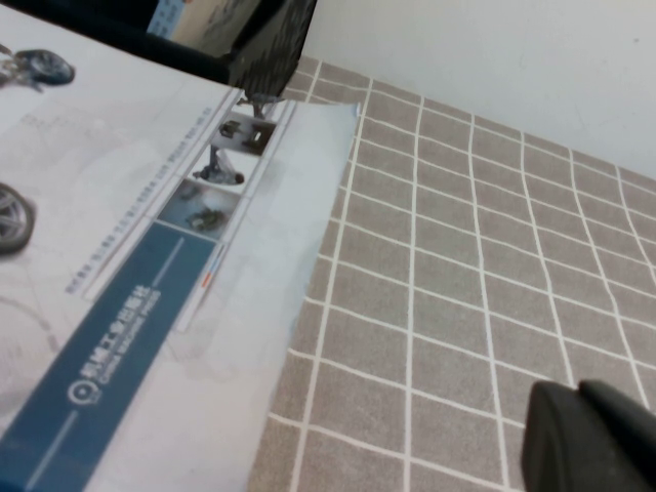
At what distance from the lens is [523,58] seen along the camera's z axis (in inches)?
21.46

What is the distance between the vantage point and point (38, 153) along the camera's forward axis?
22.2cm

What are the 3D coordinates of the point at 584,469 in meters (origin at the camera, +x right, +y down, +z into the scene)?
(0.035, 0.028, 0.084)

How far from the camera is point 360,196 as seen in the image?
1.430 feet

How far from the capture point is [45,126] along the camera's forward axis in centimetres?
23.3

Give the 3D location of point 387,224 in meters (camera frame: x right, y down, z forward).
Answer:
(0.042, -0.024, 0.422)

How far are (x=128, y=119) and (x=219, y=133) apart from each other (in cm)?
3.6

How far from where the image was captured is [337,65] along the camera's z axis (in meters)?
0.575

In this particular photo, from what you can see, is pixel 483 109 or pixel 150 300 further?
pixel 483 109

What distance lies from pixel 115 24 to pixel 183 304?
0.156m

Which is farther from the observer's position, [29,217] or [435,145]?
[435,145]

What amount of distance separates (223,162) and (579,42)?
40.9 cm

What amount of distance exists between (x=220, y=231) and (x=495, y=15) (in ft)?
1.319

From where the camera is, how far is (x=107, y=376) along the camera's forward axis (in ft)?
0.554

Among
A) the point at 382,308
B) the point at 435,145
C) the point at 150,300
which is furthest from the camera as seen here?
the point at 435,145

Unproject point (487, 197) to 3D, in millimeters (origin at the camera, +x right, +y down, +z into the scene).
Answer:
(127, -49, 491)

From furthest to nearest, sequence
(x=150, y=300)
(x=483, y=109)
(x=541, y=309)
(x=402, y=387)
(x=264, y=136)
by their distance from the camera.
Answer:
1. (x=483, y=109)
2. (x=541, y=309)
3. (x=402, y=387)
4. (x=264, y=136)
5. (x=150, y=300)

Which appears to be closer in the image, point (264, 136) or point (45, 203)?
point (45, 203)

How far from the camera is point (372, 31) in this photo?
55.0 cm

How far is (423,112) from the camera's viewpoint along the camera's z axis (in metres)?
0.561

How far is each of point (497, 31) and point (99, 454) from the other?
0.493 m

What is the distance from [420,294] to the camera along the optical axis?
1.238ft

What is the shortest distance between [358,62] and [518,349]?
0.319 m
